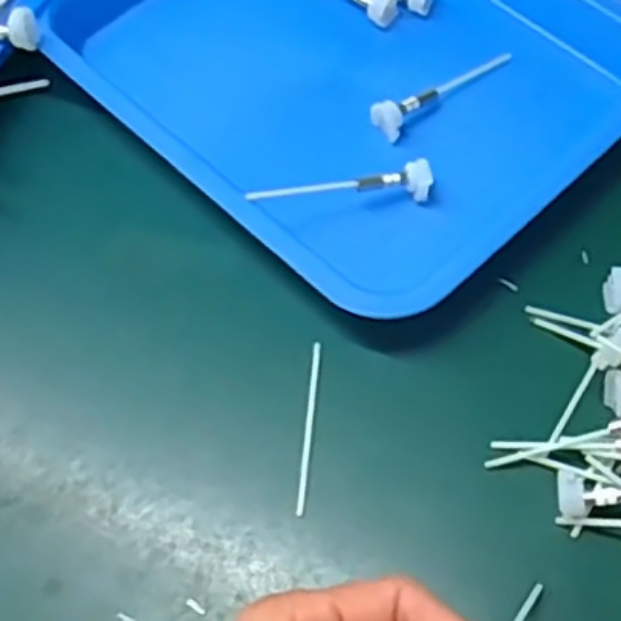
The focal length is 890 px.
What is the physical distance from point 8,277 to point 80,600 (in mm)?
160

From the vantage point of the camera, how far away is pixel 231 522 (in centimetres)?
36.4

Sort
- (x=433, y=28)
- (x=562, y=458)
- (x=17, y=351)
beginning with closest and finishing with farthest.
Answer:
1. (x=562, y=458)
2. (x=17, y=351)
3. (x=433, y=28)

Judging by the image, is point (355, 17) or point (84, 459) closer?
point (84, 459)

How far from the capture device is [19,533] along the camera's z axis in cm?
37.4

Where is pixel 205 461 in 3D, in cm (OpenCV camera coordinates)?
(-4.4, 6.5, 37.9)

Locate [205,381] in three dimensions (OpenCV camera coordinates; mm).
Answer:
(-45, 32, 397)

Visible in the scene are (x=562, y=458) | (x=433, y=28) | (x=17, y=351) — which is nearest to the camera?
(x=562, y=458)

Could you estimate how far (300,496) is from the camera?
36.4 centimetres

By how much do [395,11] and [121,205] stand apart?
0.185 meters

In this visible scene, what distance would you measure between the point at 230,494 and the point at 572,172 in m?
0.210

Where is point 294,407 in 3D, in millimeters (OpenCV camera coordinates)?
(-6, 43, 386)

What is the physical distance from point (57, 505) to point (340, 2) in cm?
31.0

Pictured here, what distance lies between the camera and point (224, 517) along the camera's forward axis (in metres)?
0.366

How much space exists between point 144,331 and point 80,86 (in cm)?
13.8

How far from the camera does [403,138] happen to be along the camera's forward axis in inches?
17.85

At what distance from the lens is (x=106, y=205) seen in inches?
17.35

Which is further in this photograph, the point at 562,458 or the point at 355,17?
the point at 355,17

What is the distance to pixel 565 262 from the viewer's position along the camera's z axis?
408 millimetres

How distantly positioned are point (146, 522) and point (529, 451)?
161 millimetres

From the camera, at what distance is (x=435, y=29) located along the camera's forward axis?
1.623ft

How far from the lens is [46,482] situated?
15.17 inches
